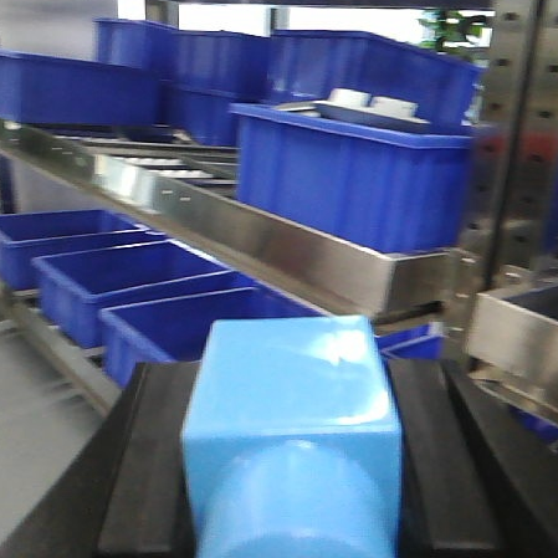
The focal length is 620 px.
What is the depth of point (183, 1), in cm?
230.8
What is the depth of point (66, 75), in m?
1.603
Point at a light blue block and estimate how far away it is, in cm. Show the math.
Pixel: (293, 398)
Edges: (183, 436), (402, 436)
Apparent size = 402 − 183 = 219 px
True size ≈ 3.1 cm
Depth = focal length × true size / apparent size = 620 × 3.1 / 219 = 8.8 cm
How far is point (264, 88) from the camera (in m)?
1.728
